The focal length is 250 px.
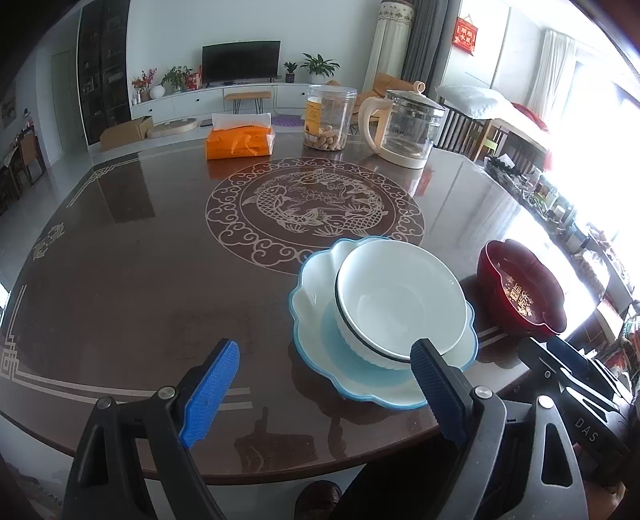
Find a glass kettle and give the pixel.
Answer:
(407, 128)

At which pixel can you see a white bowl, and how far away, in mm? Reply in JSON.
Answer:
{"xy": [393, 295], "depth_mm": 221}

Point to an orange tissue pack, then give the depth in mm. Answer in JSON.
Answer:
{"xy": [240, 143], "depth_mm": 442}

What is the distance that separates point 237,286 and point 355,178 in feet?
1.055

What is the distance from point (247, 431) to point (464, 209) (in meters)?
0.543

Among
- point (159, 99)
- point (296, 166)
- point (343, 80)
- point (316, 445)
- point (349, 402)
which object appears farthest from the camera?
point (343, 80)

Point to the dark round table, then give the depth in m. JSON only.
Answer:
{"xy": [160, 259], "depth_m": 0.268}

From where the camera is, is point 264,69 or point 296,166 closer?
point 296,166

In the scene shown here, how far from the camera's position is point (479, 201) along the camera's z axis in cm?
50.6

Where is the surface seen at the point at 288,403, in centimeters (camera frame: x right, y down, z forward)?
(-3.0, 11.0, 19.1)

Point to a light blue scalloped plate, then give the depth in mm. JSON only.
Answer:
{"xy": [317, 320], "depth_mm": 227}

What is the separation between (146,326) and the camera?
21.0 cm

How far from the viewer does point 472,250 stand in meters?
0.366

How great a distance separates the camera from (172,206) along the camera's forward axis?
0.339 metres

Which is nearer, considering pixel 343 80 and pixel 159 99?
pixel 159 99

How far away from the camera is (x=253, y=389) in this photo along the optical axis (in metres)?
0.195

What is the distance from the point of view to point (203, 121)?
6.802 feet

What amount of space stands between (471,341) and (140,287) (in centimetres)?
36.4

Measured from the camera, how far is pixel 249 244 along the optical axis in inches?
11.96

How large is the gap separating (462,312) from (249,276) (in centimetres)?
22.2

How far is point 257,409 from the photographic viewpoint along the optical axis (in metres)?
0.183

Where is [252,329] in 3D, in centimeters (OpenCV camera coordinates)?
(-7.0, 5.3, 23.2)
